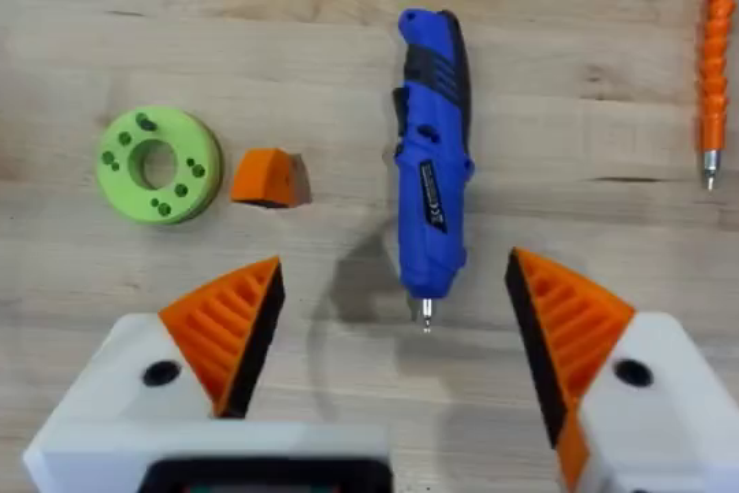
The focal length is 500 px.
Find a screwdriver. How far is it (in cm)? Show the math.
Location: (430, 144)
Edge pixels: (397, 168), (472, 167)
Size in pixels = sqrt((472 - 397)**2 + (168 - 167)**2) = 75 px
Real size ~ 5.4 cm
Distance from the camera = focal length * real size / size in pixels = 500 * 5.4 / 75 = 36.0 cm
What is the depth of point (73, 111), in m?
0.393
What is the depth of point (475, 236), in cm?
38.3
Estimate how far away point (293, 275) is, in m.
0.389
